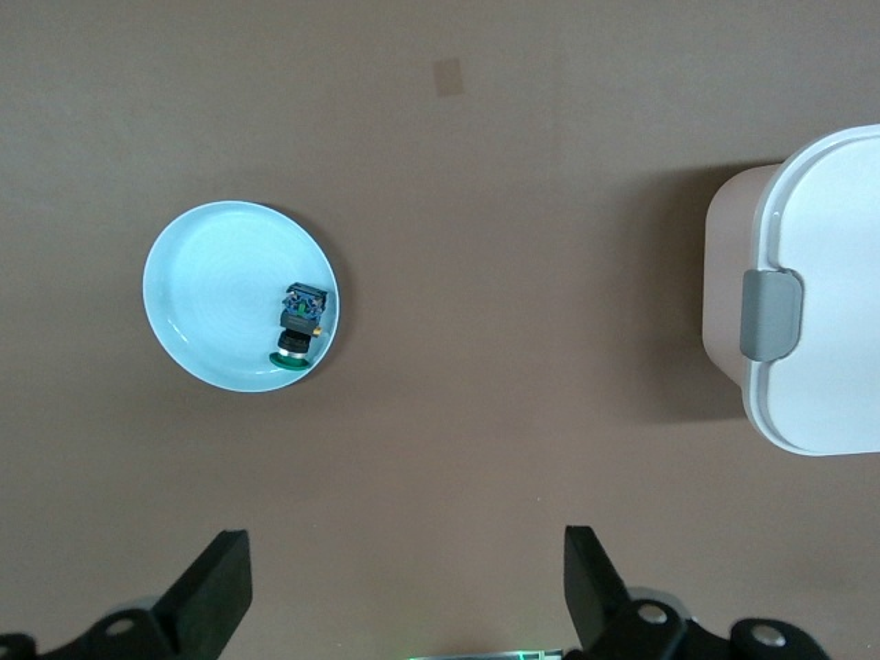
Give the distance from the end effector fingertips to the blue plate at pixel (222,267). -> About 16.5 inches straight-line.
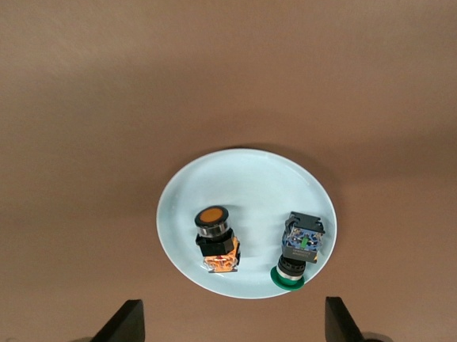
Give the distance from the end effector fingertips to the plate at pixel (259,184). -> About 6.2 inches straight-line.
